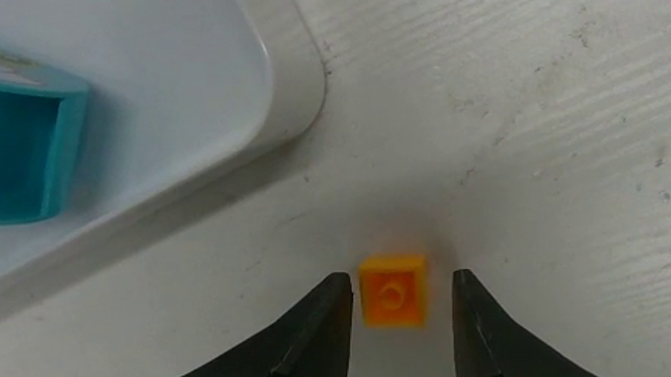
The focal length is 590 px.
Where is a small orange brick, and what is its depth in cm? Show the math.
Pixel: (392, 290)
Opposite edges: (392, 255), (392, 327)
Apparent span = 327 - 255 = 72 px
Actual span ≈ 1.9 cm
Depth = focal length × actual span / apparent span = 590 × 1.9 / 72 = 15.6 cm
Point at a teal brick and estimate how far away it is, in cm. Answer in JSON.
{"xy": [6, 164], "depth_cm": 13.5}
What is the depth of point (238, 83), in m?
0.150
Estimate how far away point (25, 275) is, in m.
0.171
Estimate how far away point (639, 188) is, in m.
0.145
